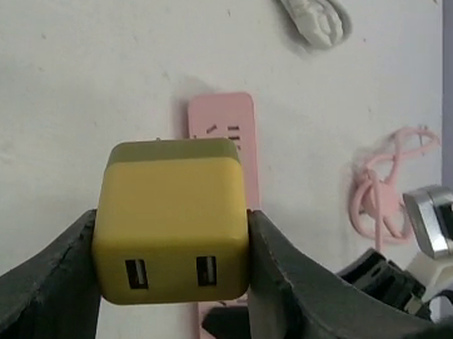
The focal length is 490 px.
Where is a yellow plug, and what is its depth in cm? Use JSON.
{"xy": [173, 197], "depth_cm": 13.0}
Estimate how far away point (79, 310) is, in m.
0.108
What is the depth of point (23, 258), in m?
0.242
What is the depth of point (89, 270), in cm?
11.9
